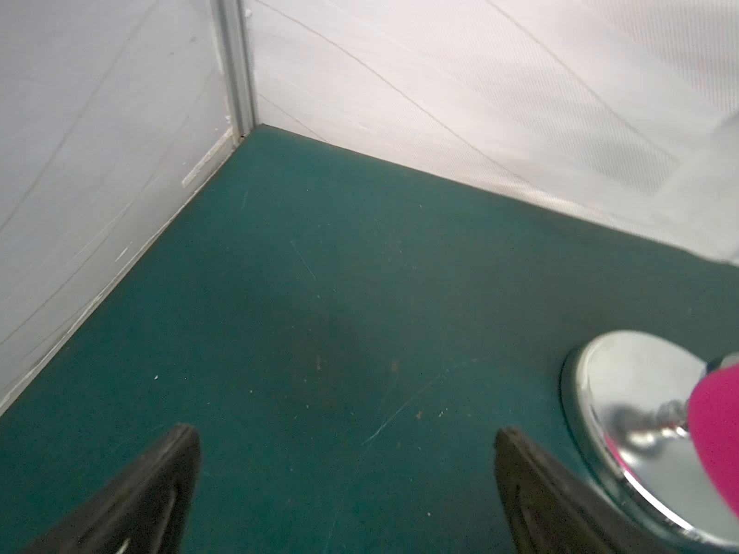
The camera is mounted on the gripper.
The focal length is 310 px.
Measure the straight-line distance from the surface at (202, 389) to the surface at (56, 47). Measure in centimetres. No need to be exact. Around 25 cm
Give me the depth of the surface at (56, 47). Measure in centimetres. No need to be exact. Around 20 cm
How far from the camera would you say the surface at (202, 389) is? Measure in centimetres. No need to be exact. Around 22 cm
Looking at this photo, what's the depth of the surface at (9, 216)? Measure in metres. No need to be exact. Around 0.20 m
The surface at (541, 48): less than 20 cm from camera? Nope
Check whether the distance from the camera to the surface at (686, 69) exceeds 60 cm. Nope
